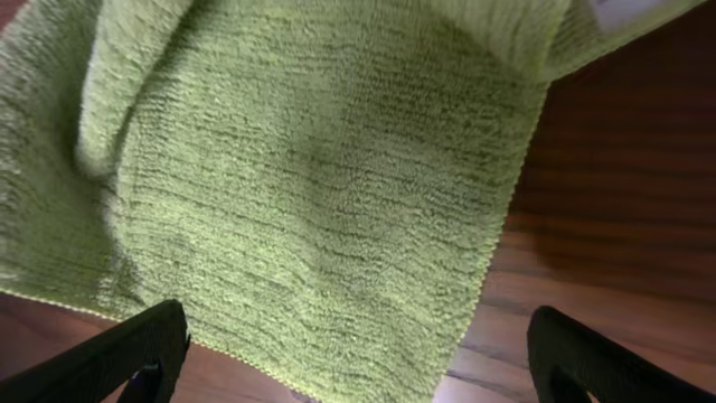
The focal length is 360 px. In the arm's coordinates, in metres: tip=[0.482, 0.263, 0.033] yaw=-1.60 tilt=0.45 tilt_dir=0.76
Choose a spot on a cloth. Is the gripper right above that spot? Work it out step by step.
Cloth: at (262, 149)
Going straight down, the gripper lands at: (388, 286)
Error right in the image ≈ -0.050 m
Error up in the image ≈ 0.049 m
Image right, in the arm's axes = (cos(yaw), sin(yaw)) = (cos(-1.60), sin(-1.60)) = (-0.029, -1.000)
Image up, in the arm's axes = (-sin(yaw), cos(yaw)) = (1.000, -0.029)
Move = error right × image right + error up × image up = -0.050 × (-0.029, -1.000) + 0.049 × (1.000, -0.029) = (0.050, 0.049) m
Target = tip + move = (0.482, 0.263) + (0.050, 0.049) = (0.532, 0.312) m
Distance to move = √(0.050² + 0.049²) = 0.070 m
Lined up (within 0.02 m)? 0.070 ≥ 0.02, so no
